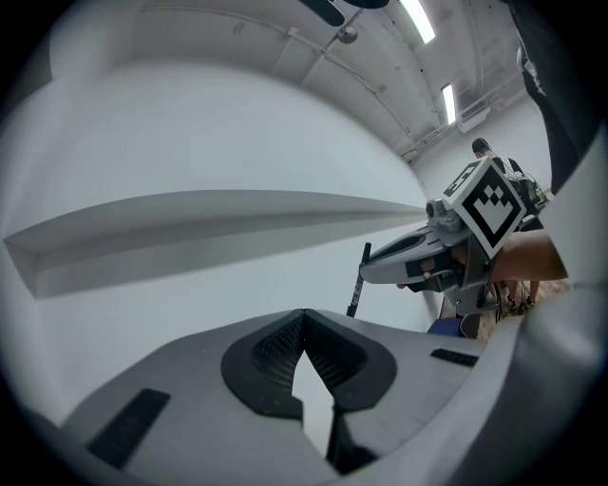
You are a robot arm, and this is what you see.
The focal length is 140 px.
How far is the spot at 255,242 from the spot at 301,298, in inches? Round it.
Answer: 10 in.
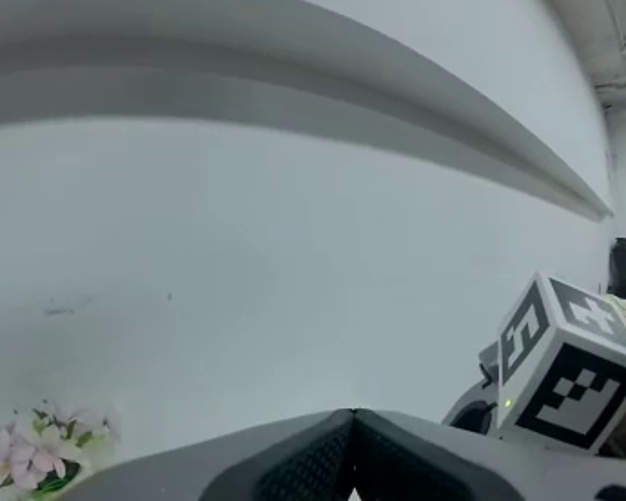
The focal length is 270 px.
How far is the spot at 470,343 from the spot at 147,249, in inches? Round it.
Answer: 36 in.
